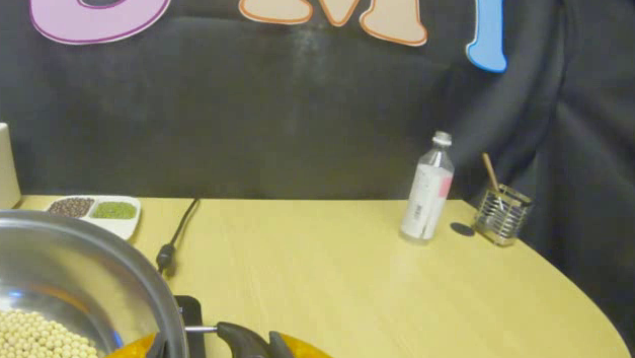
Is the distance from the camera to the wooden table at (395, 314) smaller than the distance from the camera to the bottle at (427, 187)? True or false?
true

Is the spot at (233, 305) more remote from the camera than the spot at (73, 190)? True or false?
false

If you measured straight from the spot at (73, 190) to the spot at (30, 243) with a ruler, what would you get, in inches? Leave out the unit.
15.3

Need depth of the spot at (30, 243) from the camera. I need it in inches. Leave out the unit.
6.2

